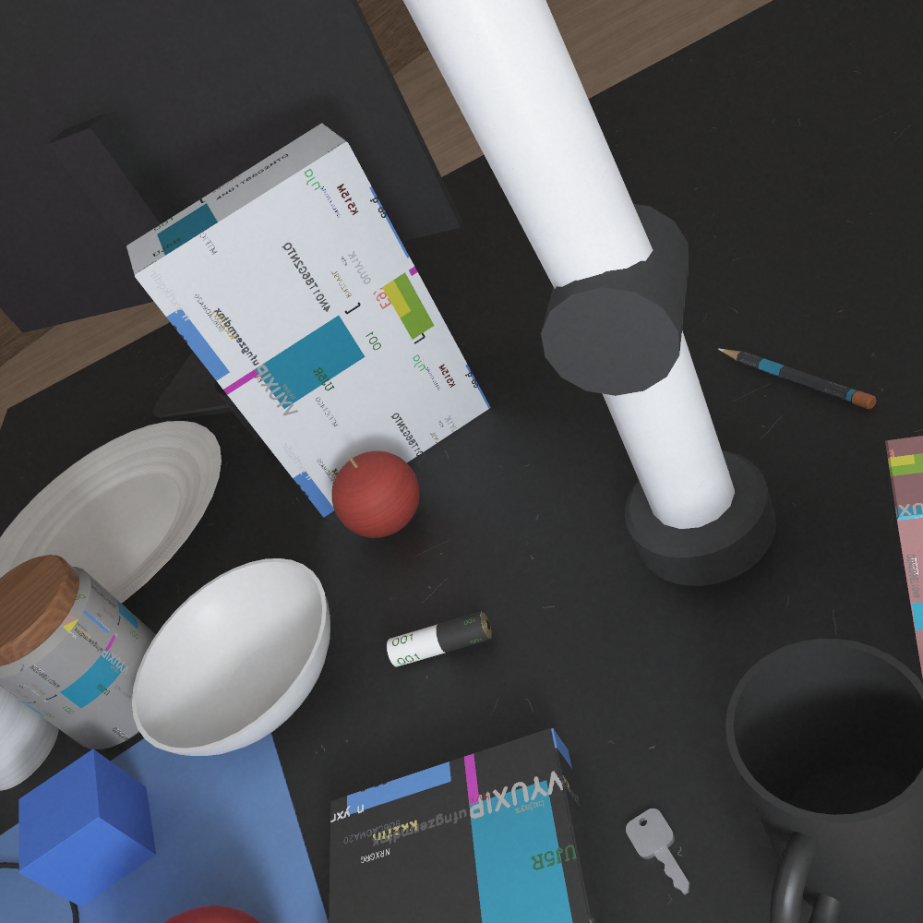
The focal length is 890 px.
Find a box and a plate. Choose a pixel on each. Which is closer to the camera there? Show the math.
Box: pixel (310, 313), depth ~ 62.3 cm
Plate: pixel (121, 506), depth ~ 85.0 cm
Depths: 62.3 < 85.0
Answer: box
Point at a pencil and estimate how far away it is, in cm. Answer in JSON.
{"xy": [804, 378], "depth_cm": 59.0}
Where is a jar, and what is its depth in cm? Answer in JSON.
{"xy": [70, 651], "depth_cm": 57.4}
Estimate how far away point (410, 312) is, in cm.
65.2
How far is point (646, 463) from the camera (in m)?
0.48
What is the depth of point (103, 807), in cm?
52.5
